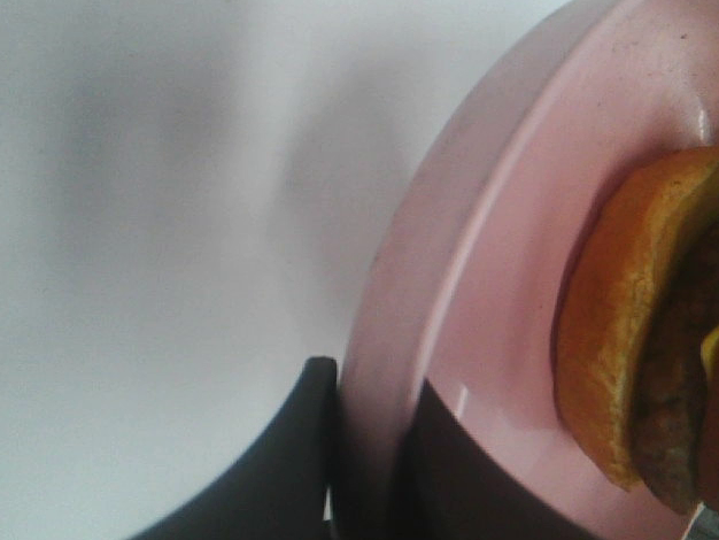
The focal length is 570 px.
Q1. How do the surface at (x=463, y=68) and the surface at (x=40, y=92) compare, which is closer to the camera?
A1. The surface at (x=40, y=92).

Q2. Can you tell how far the surface at (x=147, y=410) is from the camera?
A2. 0.179 meters.

Q3. Give the depth of the surface at (x=638, y=60) relative to the camera.
A3. 0.135 meters.

Q4. Could you check which is nearer to the camera, the surface at (x=262, y=301) or the surface at (x=584, y=340)?
A4. The surface at (x=584, y=340).

Q5. How far is the surface at (x=40, y=92) from the surface at (x=147, y=410)?
A5. 0.095 meters.

Q6. What's the depth of the surface at (x=481, y=311) in this frame?
A6. 0.137 meters.

